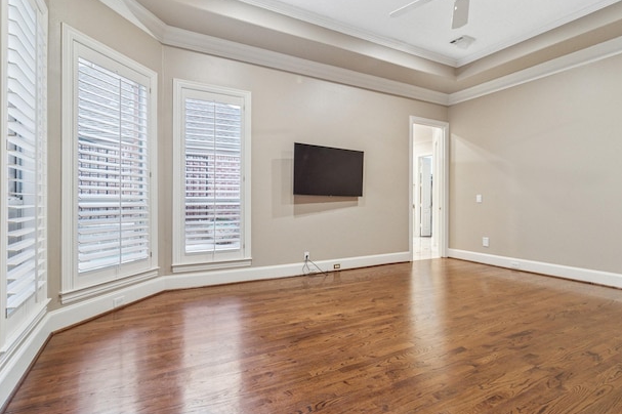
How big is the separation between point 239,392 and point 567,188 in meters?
4.83

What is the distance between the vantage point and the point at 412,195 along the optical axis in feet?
18.4

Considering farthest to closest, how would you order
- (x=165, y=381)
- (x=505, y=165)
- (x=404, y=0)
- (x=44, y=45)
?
(x=505, y=165)
(x=404, y=0)
(x=44, y=45)
(x=165, y=381)

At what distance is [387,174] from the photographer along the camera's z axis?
5361mm

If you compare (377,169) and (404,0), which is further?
(377,169)

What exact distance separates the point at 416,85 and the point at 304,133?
2.31 metres

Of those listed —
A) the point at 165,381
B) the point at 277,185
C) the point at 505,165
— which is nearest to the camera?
the point at 165,381

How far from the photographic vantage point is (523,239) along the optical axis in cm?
488

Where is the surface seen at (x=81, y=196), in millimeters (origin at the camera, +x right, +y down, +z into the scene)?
(-1978, -93, 2773)

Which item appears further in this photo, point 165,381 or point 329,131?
point 329,131

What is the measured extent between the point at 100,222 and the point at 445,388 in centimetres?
301

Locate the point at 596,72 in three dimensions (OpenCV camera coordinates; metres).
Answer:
(3.63, -1.71, 4.10)

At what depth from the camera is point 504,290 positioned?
3853 mm

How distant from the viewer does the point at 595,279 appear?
4.11 metres

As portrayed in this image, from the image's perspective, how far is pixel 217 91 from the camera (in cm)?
389

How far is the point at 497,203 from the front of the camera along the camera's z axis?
17.2 ft

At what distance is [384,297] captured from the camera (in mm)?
3541

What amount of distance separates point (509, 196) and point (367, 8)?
3515 millimetres

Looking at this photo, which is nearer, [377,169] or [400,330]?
[400,330]

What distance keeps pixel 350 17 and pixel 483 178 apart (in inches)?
134

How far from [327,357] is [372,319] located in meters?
0.83

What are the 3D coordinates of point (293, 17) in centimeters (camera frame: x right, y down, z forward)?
(-20, -219, 372)

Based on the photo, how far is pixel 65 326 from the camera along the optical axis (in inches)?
103
